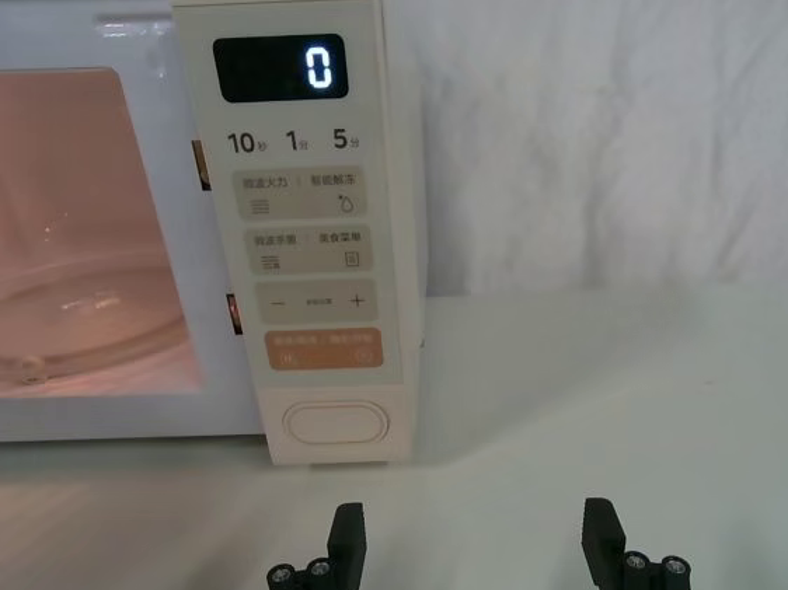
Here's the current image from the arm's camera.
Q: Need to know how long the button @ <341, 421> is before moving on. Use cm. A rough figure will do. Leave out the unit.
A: 6
